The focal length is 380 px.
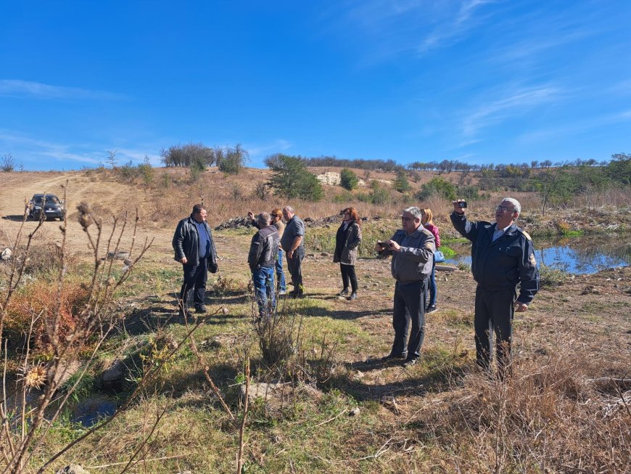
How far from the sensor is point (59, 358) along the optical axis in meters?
1.11

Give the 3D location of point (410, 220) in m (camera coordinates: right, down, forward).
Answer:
(1.05, -0.18, 4.18)

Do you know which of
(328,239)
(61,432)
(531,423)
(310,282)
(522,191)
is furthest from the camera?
(522,191)

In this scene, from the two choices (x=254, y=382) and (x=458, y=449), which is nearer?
(x=458, y=449)

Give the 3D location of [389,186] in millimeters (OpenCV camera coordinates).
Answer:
(10546, -7099, 54031)

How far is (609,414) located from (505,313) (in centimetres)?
106

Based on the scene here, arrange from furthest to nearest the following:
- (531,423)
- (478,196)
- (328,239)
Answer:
(478,196) → (328,239) → (531,423)

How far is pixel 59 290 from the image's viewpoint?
108cm

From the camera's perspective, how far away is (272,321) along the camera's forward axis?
4.05 m

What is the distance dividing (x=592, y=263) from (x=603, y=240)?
678 cm

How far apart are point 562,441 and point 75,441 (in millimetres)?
2751

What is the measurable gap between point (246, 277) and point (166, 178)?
2629 centimetres

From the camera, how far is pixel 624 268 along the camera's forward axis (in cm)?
1084

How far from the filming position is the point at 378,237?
16734 millimetres

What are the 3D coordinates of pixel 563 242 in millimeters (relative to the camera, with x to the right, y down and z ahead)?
(12280, 251, 18828)

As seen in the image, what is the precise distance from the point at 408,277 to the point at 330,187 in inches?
1577

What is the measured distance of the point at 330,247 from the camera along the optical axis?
14734 millimetres

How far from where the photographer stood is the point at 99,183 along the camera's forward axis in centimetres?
3191

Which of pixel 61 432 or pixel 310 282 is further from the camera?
pixel 310 282

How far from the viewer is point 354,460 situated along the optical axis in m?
2.83

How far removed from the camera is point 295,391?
355 centimetres

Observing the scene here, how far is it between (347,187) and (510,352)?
44964 millimetres

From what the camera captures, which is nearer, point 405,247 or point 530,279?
point 530,279
